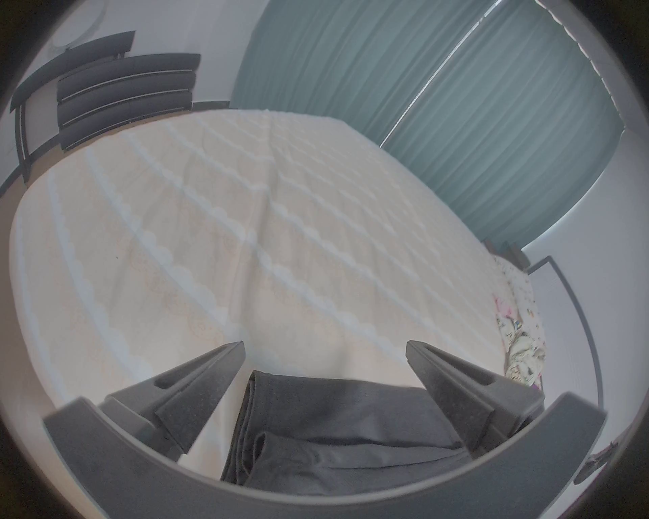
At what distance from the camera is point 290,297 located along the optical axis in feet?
0.561

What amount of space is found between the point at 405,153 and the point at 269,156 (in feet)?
4.485

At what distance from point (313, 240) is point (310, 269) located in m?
0.046

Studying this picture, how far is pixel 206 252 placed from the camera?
0.498 ft

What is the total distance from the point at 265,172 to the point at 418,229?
1.287 ft

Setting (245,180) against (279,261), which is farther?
(245,180)

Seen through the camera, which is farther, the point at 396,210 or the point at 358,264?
the point at 396,210

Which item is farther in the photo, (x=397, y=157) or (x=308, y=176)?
(x=397, y=157)

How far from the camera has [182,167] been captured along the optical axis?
192mm

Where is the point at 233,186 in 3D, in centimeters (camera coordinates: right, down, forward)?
(-12.6, -10.2, 21.7)

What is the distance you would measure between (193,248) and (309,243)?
132mm

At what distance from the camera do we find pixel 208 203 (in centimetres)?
18.3

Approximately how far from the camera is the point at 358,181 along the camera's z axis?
41.4 cm

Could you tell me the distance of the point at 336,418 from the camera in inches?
4.45

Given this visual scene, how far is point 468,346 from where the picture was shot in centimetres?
27.1

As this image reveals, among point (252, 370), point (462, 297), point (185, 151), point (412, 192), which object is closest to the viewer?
point (252, 370)

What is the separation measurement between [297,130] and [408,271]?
0.519 m

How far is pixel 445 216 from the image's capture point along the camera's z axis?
74.6cm

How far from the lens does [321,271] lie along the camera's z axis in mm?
207

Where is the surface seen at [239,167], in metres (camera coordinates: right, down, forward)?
(-0.135, -0.147, 0.246)

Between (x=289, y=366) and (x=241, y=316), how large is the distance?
5.8 cm

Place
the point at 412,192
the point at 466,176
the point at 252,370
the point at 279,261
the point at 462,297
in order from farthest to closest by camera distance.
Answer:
the point at 466,176 > the point at 412,192 > the point at 462,297 > the point at 279,261 > the point at 252,370

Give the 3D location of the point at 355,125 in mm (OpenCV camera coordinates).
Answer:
(260, -1108, 1225)
